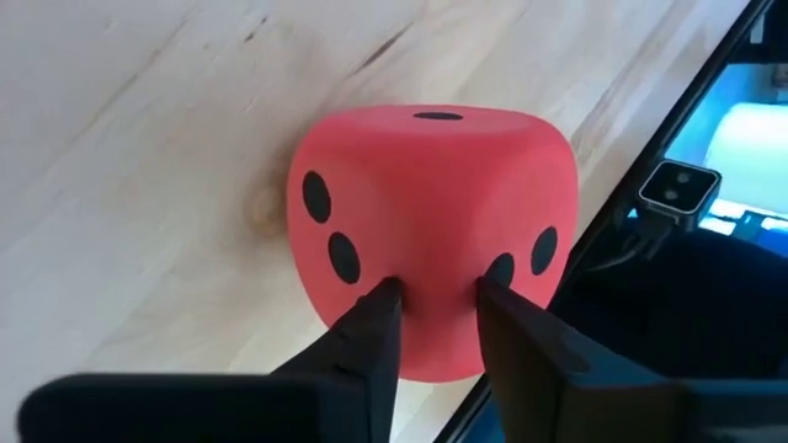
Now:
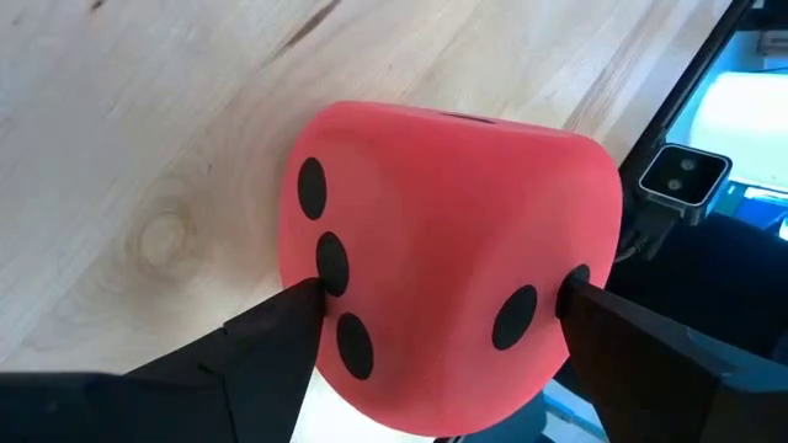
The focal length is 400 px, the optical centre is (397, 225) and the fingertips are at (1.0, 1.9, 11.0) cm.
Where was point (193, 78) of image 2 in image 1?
[298, 87]
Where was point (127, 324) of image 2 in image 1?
[236, 267]
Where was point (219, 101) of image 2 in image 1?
[313, 105]
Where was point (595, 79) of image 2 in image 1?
[597, 100]
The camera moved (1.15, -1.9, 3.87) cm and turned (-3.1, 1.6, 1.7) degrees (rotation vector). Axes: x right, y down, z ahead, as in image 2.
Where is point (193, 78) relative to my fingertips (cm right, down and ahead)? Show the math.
Match in image 1: (298, 87)
Lens distortion: small
Corrected for the turn = (298, 87) rotated by (3.1, -1.6, -1.7) degrees = (279, 64)
Parallax in x = 279 - 193 = 86 px
Pixels from centre = 279 - 397 = -118 px
Depth = (focal length * move right - pixels from centre * move ahead) / parallax = (400 * 1.15 - (-118) * 3.87) / 86 = (460 - (-456.66)) / 86 = 916.66 / 86 = 10.7 cm
Right of the camera = (x - centre x) * depth / focal length = (193 - 397) * 10.7 / 400 = -5.5 cm
Down from the camera = (y - centre y) * depth / focal length = (78 - 225) * 10.7 / 400 = -3.9 cm
Offset = (right, down, depth) - fingertips = (-5.5, -3.9, 10.7) - (1.0, 1.9, 11.0) = (-6.5, -5.8, -0.3) cm
Would the fingertips close on that exact spot? no
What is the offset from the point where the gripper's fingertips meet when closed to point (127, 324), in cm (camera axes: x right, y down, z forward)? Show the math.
Match in image 1: (236, 267)
Lens distortion: small
Corrected for the turn = (236, 267) rotated by (3.1, -1.6, -1.7) degrees = (225, 251)
Parallax in x = 225 - 127 = 98 px
Pixels from centre = 225 - 397 = -172 px
Depth = (focal length * move right - pixels from centre * move ahead) / parallax = (400 * 1.15 - (-172) * 3.87) / 98 = (460 - (-665.64)) / 98 = 1125.64 / 98 = 11.5 cm
Right of the camera = (x - centre x) * depth / focal length = (127 - 397) * 11.5 / 400 = -7.8 cm
Down from the camera = (y - centre y) * depth / focal length = (324 - 225) * 11.5 / 400 = 2.8 cm
Offset = (right, down, depth) - fingertips = (-7.8, 2.8, 11.5) - (1.0, 1.9, 11.0) = (-8.8, 0.9, 0.5) cm
Would the fingertips close on that exact spot? no
